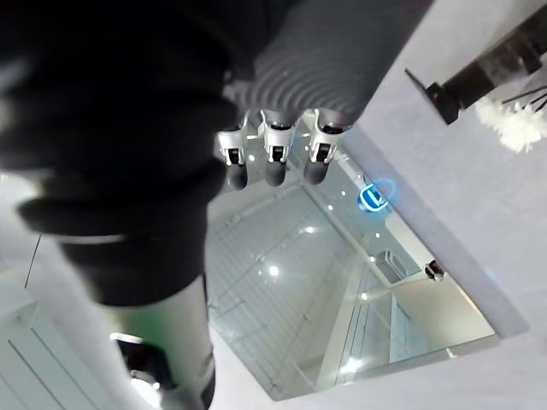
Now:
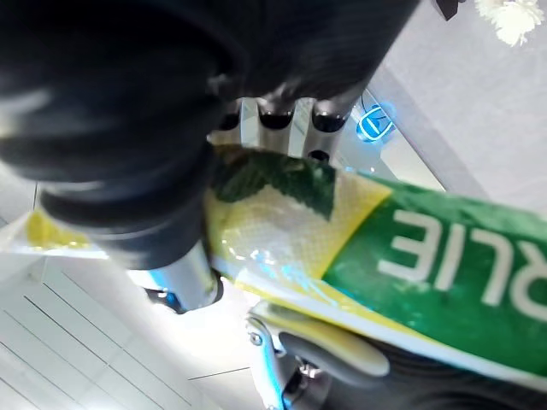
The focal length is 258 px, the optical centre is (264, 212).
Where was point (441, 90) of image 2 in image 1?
[444, 185]
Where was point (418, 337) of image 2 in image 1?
out of view
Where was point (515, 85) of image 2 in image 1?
[521, 188]
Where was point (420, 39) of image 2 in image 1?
[422, 138]
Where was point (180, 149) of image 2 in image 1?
on the gripper
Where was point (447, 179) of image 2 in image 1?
[455, 273]
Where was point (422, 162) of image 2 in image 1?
[428, 253]
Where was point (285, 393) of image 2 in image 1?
out of view
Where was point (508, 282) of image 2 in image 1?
out of view
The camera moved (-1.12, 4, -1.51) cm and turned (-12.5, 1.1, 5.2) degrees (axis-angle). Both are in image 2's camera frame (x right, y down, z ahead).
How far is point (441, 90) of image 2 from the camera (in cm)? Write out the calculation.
Same point in image 1: (444, 185)
Lens distortion: small
Corrected for the turn = (444, 185) rotated by (12.5, -1.1, -5.2) degrees = (441, 110)
Shift in y = 110 - 90 = 20 px
Pixels from centre = 110 - 212 = -102 px
Depth = (focal length * move down - pixels from centre * move ahead) / shift = (258 * 4 - (-102) * (-1.51)) / 20 = (1032 - 154.02) / 20 = 877.98 / 20 = 43.9 cm
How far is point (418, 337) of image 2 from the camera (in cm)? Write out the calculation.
Same point in image 1: out of view, so can't triangulate
Depth ~ 7.1 cm
